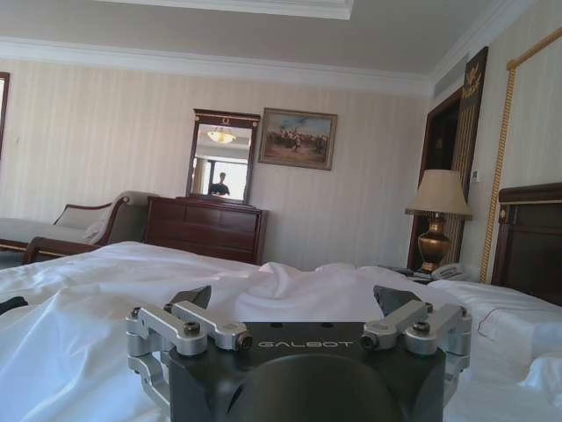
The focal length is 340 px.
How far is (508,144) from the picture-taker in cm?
200.1

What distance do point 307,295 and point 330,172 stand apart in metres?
3.338

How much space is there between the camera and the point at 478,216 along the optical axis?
2.250 meters

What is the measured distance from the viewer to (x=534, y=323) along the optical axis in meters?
1.069

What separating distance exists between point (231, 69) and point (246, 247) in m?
2.003

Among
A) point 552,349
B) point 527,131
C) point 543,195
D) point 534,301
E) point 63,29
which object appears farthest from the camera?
point 63,29

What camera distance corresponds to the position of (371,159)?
367.4cm

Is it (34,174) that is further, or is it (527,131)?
(34,174)

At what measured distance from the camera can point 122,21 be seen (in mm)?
3231

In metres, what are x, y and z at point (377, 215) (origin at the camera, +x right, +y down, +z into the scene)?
(1.076, 0.031, 3.672)

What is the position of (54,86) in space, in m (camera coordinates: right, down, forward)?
(-2.606, -1.480, 3.994)

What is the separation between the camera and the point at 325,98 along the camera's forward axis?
3.713 m

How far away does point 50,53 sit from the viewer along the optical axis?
156.99 inches

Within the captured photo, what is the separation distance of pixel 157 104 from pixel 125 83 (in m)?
0.459

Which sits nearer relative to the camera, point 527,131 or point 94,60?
point 527,131

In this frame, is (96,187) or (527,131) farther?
(96,187)

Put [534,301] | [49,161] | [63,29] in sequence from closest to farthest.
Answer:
[534,301], [63,29], [49,161]

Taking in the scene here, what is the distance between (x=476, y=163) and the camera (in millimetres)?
2369

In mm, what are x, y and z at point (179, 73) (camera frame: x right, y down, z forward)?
(-1092, -1573, 3859)

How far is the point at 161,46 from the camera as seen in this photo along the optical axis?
12.007 feet

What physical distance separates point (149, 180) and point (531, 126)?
11.469ft

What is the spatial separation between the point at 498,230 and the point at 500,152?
1.578 ft

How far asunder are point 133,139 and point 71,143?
30.08 inches
